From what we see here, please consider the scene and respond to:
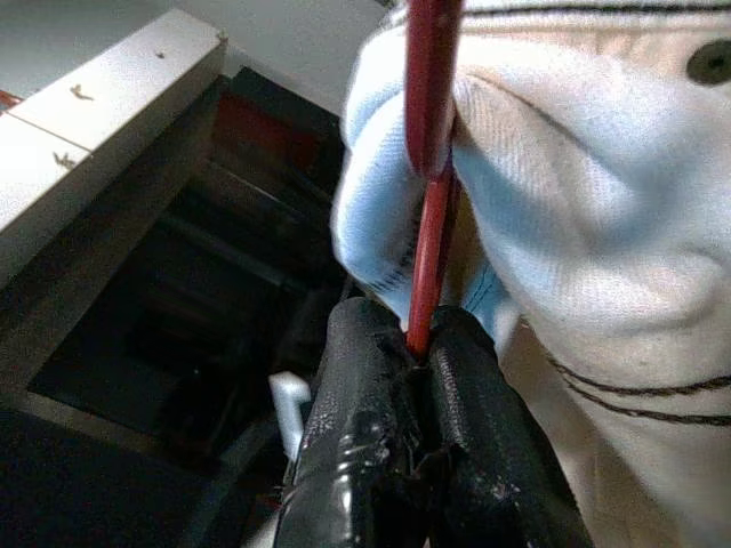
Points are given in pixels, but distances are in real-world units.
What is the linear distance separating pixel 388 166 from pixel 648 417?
0.073 m

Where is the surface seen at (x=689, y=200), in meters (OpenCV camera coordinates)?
(0.050, -0.011, 0.070)

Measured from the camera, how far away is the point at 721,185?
0.068 m

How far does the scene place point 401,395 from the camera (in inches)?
2.61

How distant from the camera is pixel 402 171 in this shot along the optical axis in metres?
0.079

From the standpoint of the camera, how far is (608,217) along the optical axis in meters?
0.075

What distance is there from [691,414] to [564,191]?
0.176 feet

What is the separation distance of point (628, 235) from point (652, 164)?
1.3cm

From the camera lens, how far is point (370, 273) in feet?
0.341

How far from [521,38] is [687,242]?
0.043 m

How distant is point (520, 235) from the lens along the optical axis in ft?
0.260

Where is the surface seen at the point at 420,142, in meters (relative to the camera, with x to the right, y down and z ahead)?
(0.008, -0.018, 0.064)

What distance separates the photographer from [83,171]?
100.8 centimetres

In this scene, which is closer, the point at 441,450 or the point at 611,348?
the point at 441,450

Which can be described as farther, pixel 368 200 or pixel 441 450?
pixel 368 200

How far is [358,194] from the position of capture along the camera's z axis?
0.085 m

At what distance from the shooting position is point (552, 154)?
0.072 meters

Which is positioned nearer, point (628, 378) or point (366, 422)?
point (366, 422)

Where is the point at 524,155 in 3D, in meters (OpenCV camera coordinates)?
(0.025, -0.018, 0.071)
